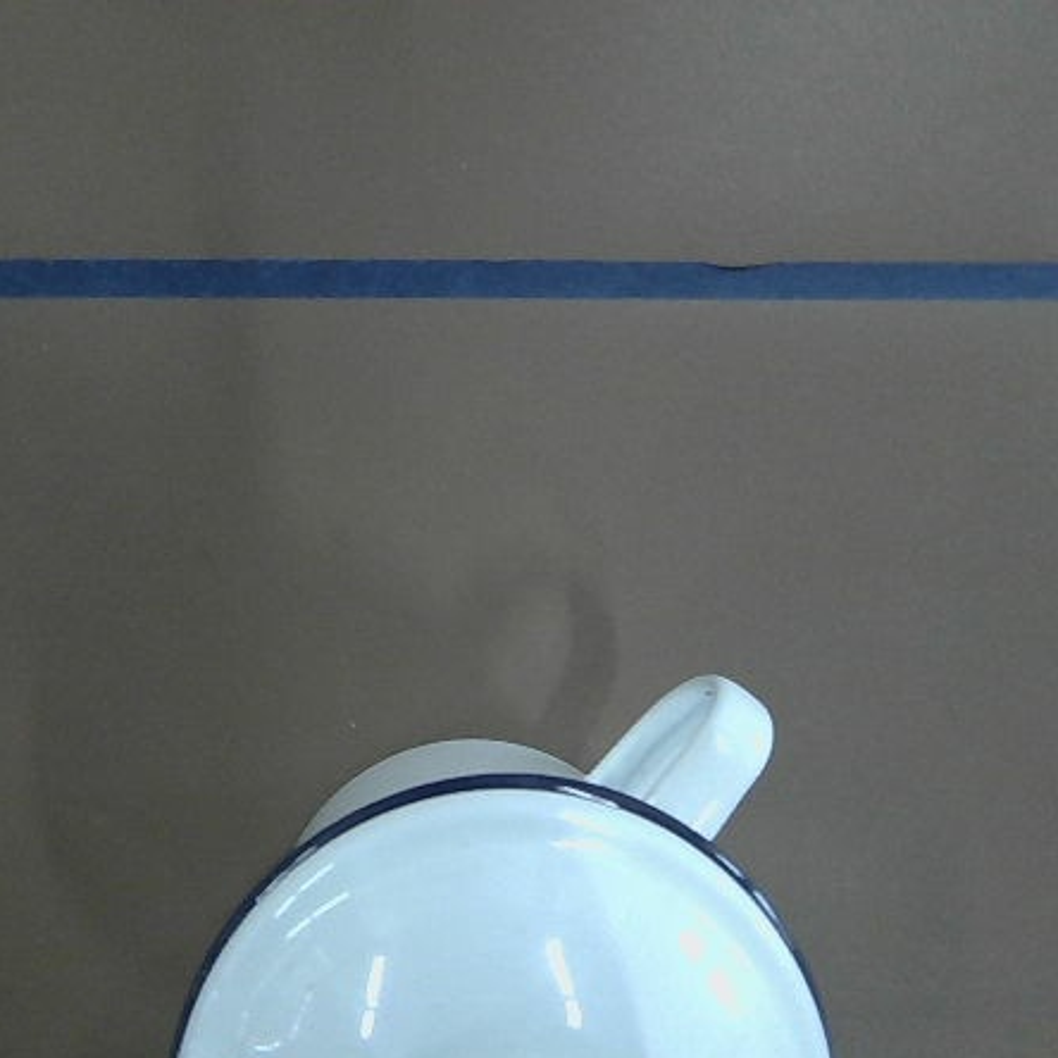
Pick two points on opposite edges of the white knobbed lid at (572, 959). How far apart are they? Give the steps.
True size: about 9.5 cm
Opposite edges: (208, 959), (797, 959)
Size in the image = 797 - 208 = 589 px
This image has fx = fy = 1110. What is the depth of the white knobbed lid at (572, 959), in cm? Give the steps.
Distance from the camera = focal length * true size / size in the image = 1110 * 9.5 / 589 = 17.9 cm
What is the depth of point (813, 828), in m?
0.287
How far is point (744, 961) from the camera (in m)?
0.176
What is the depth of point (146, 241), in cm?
28.1
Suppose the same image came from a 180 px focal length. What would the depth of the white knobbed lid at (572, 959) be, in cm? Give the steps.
Distance from the camera = focal length * true size / size in the image = 180 * 9.5 / 589 = 2.9 cm
